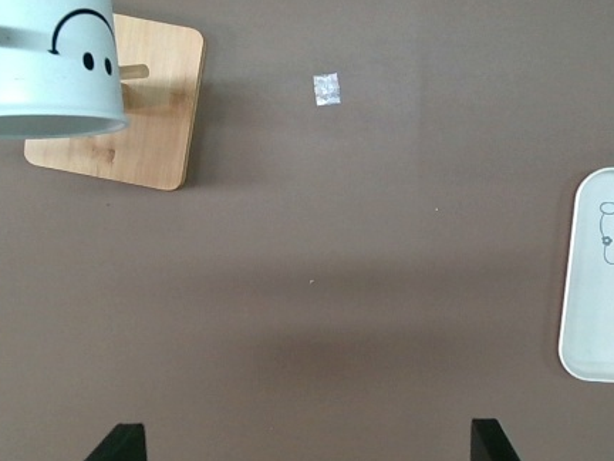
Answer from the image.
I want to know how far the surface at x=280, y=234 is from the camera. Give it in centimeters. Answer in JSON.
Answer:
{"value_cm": 56.9}
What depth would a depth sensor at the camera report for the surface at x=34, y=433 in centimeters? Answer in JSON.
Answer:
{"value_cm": 61.8}
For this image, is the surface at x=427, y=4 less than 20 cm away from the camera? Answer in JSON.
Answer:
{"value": false}
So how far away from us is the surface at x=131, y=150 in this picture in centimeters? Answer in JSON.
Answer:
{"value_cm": 56.1}
